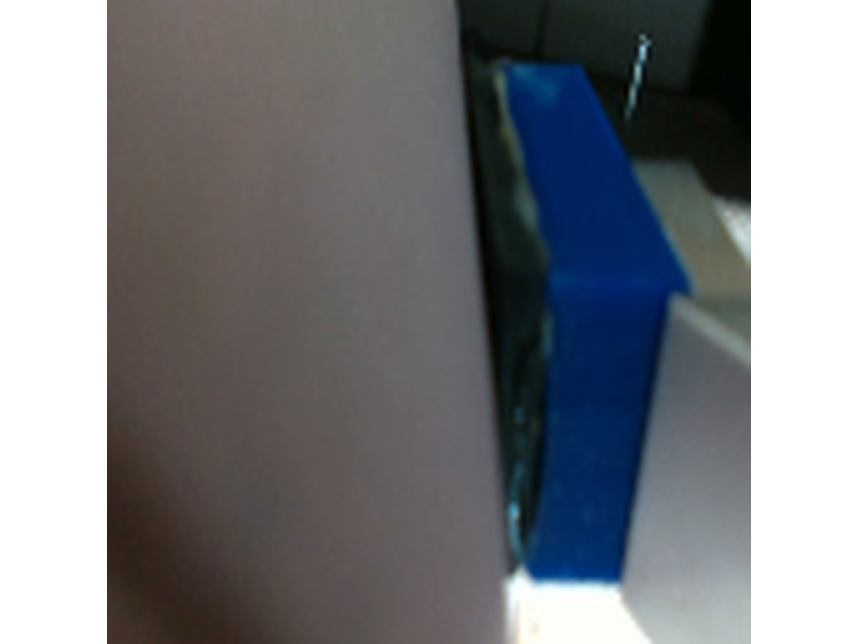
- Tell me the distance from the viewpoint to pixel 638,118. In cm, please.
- 36.2 centimetres
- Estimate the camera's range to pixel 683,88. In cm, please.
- 38.8 centimetres
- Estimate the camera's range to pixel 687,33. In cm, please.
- 38.0 centimetres
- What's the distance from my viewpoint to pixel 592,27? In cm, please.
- 38.0 centimetres
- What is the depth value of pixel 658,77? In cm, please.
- 38.7 centimetres
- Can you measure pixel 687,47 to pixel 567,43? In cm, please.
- 7.3 centimetres
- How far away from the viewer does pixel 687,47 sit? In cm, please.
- 38.2 centimetres
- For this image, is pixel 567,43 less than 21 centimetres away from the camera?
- nope
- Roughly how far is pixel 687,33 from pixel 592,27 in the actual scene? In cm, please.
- 5.8 centimetres
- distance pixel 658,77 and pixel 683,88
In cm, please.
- 1.7 centimetres
